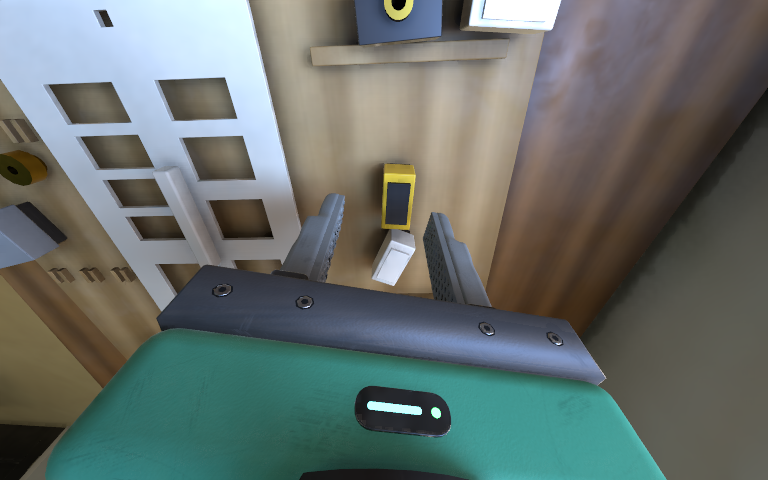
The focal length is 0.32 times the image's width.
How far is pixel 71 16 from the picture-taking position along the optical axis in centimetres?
15.5

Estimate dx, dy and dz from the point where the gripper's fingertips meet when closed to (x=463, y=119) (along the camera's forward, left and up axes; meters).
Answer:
(0.031, -0.056, 0.073)

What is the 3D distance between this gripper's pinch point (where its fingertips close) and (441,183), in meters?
0.08

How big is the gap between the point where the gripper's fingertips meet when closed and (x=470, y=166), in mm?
94

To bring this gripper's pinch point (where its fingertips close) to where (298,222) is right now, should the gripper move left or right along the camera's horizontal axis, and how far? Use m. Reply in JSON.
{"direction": "left", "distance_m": 0.072}

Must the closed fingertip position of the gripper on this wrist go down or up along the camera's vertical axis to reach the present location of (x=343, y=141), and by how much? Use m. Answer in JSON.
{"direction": "up", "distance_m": 0.061}

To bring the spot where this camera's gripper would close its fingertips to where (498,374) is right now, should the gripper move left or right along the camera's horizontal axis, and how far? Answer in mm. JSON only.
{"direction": "right", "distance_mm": 26}

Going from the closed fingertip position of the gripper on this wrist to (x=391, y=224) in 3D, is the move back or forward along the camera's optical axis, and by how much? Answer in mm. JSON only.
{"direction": "forward", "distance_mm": 37}

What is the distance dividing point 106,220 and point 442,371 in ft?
0.99

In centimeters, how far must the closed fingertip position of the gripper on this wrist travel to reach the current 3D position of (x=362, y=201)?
7.3

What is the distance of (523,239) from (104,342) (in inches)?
20.96

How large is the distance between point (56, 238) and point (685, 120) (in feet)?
1.75

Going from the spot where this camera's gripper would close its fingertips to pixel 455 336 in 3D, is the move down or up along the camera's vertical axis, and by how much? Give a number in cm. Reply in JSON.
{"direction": "down", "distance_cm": 3.9}

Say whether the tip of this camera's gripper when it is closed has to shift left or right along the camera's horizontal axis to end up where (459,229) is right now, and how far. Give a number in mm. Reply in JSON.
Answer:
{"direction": "right", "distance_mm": 67}

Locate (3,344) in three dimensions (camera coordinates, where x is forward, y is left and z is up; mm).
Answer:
(1663, 2342, -643)

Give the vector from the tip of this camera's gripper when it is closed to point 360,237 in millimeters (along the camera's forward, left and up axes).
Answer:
(87, 23, -11)

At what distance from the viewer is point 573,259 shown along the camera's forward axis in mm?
270

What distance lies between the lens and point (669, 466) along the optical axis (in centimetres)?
24.5

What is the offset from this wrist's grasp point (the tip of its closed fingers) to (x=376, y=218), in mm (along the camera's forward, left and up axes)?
(76, 8, 6)

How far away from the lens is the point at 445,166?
0.21m
